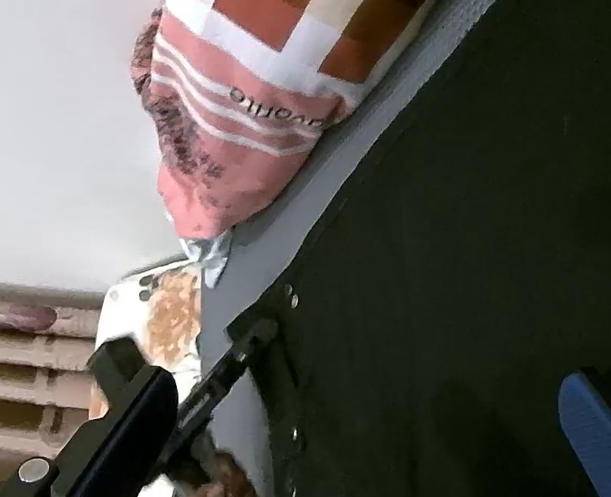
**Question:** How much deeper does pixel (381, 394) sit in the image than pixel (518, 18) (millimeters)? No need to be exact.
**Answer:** Pixel (381, 394) is farther by 81 millimeters.

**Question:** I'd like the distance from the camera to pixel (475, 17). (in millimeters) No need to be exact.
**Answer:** 196 millimeters, roughly.

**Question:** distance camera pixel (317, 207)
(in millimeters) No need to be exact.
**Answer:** Pixel (317, 207) sits about 353 millimeters away.

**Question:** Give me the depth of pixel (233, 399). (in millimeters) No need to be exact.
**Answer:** 551 millimeters.

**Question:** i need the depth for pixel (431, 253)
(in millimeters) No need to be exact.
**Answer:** Around 214 millimeters.

